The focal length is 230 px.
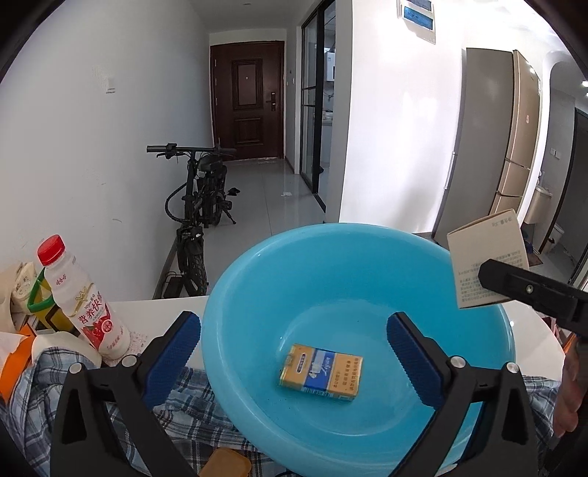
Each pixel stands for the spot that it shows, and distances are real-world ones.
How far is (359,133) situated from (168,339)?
143.0cm

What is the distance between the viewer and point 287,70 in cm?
270.6

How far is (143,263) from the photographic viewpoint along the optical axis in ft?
3.635

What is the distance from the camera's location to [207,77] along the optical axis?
260.3 centimetres

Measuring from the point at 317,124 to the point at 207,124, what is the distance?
1921 millimetres

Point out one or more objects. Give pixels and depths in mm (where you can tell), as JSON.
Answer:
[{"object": "basin", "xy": [257, 294], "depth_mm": 243}, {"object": "pack", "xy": [321, 371], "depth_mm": 219}, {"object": "grey tiled floor", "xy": [265, 198], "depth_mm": 2429}, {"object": "dark door", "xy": [247, 99], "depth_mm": 3112}, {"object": "bottle", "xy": [83, 301]}, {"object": "white wall", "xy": [92, 147]}]

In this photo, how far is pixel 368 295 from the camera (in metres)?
0.319

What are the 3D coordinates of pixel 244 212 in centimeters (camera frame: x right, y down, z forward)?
(-48.4, -34.7, 215.6)

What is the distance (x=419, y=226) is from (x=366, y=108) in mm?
1117

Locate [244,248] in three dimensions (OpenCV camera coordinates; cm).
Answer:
(-37.3, 0.1, 168.7)

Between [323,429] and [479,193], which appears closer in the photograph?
[323,429]

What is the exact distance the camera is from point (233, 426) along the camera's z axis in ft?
0.586

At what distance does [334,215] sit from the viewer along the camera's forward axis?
1.642m

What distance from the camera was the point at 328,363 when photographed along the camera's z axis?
228mm

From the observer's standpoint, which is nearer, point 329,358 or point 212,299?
point 212,299

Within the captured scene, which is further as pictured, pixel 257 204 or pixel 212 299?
pixel 257 204

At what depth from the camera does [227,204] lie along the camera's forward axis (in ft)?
5.294

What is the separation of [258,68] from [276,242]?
391.4cm
